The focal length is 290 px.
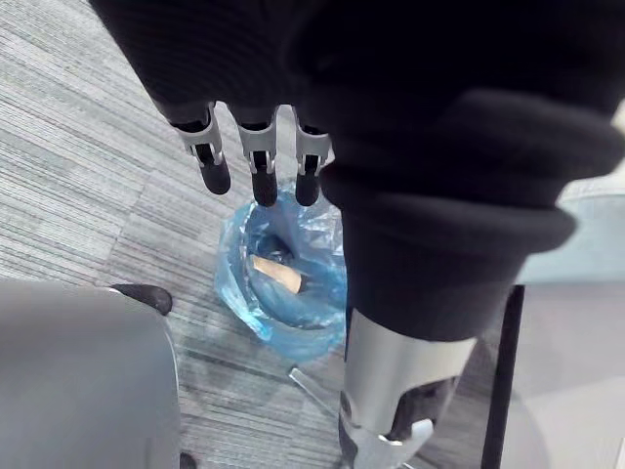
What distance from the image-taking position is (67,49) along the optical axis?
49.9cm

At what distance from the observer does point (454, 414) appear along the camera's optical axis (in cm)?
79.2

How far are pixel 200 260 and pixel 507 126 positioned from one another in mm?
576

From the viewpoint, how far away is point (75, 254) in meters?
0.474

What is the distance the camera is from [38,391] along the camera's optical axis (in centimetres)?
12.8

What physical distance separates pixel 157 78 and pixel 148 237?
52.6 cm

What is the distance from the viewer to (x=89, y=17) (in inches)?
20.41

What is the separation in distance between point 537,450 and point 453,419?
0.215 metres

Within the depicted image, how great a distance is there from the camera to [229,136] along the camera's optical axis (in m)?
0.613

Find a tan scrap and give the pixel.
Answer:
(277, 276)

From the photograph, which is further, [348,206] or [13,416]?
[13,416]

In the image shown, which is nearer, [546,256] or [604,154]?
[604,154]

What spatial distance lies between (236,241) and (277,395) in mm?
390

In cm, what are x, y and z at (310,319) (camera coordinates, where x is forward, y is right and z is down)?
(39.9, -1.4, 10.2)

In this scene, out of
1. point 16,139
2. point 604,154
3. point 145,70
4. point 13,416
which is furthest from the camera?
point 16,139

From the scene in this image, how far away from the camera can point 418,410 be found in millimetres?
88

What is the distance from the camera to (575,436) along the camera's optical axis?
0.700 metres

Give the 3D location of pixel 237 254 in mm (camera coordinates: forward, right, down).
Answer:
(351, -98, 13)
